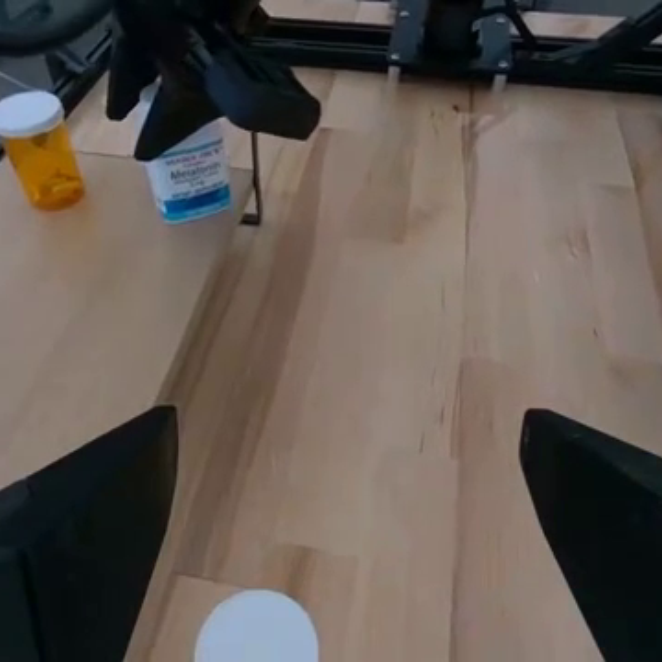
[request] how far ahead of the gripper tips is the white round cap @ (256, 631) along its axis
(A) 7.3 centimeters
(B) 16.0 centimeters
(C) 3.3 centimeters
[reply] (A) 7.3 centimeters
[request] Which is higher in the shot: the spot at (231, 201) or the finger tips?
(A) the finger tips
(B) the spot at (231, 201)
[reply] (B) the spot at (231, 201)
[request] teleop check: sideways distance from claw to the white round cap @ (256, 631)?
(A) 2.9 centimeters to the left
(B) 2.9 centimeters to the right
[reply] (A) 2.9 centimeters to the left
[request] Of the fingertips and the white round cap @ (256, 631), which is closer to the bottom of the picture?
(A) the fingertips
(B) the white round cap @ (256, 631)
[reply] (B) the white round cap @ (256, 631)
